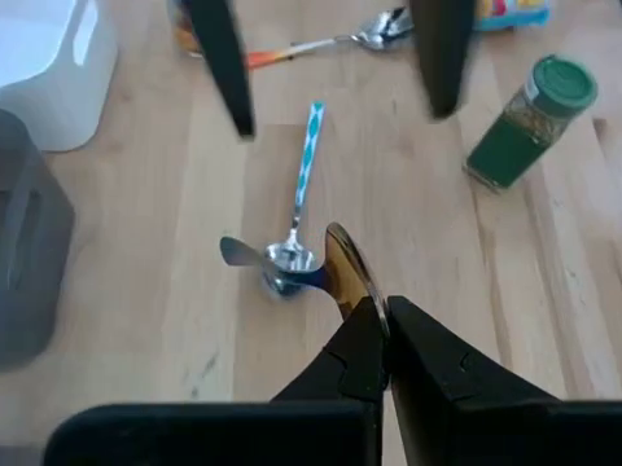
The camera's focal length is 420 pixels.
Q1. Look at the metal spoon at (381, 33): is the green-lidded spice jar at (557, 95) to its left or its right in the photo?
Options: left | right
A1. right

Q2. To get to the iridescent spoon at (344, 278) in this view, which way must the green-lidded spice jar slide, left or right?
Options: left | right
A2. left

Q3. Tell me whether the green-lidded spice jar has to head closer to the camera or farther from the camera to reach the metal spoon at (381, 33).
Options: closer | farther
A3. farther

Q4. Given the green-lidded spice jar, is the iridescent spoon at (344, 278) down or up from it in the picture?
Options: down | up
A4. down

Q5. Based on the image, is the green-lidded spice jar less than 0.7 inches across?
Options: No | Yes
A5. No

